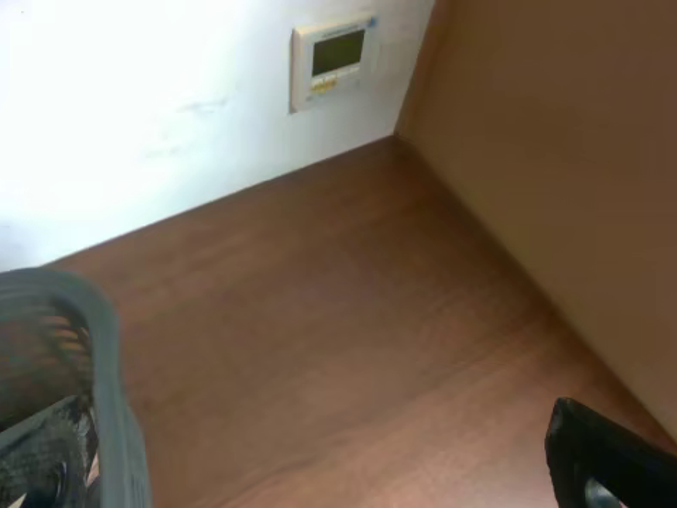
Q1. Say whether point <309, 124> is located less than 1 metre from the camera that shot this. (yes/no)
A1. yes

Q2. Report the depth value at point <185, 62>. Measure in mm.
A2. 526 millimetres

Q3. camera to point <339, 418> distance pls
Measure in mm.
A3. 577 millimetres

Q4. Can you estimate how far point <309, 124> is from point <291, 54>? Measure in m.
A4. 0.141 metres

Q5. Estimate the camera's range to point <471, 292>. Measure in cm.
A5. 70.0 centimetres

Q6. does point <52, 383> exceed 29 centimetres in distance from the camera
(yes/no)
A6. yes

